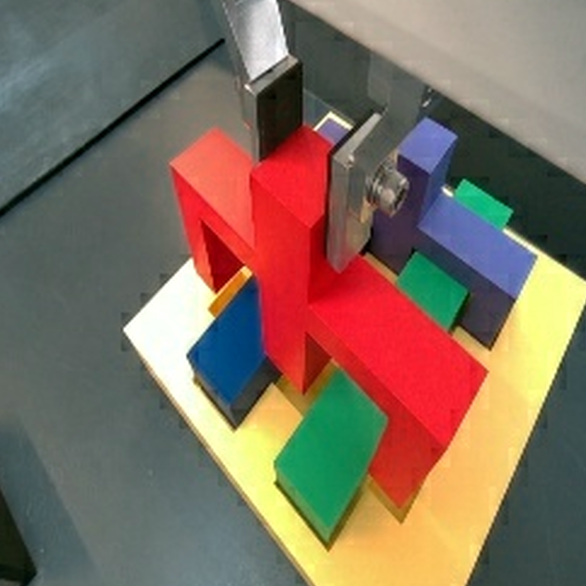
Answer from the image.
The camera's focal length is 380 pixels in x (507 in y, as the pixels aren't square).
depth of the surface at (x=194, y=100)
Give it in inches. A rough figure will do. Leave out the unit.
18
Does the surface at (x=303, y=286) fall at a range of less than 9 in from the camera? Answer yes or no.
Yes.
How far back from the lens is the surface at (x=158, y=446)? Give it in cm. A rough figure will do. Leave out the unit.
28
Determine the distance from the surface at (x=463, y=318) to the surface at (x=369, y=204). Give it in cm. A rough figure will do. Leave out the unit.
15
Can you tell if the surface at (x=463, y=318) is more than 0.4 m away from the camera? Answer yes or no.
No.
